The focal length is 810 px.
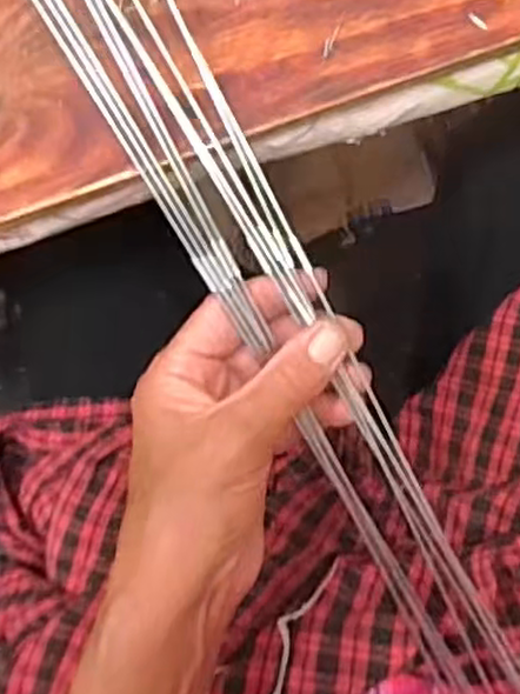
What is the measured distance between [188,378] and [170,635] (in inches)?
3.71

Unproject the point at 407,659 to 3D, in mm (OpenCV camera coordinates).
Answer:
(70, 139, 400)

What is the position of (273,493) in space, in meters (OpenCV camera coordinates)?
(0.010, 0.078, 0.479)

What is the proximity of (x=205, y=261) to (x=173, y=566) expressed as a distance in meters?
0.120

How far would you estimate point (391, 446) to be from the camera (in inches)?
13.83

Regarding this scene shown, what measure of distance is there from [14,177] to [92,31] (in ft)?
0.235

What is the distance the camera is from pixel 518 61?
1.121ft

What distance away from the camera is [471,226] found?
1071 millimetres

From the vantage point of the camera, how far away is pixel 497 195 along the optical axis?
1057mm

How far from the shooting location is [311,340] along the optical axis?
1.115 ft

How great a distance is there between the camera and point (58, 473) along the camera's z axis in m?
0.489

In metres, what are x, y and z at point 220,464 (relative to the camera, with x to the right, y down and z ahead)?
(-0.013, 0.042, 0.324)

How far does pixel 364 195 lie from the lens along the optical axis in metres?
1.066

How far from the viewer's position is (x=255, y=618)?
1.485 feet

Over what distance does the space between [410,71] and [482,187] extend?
774 millimetres

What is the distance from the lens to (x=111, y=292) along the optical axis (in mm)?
532

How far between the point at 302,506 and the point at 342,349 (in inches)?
6.08
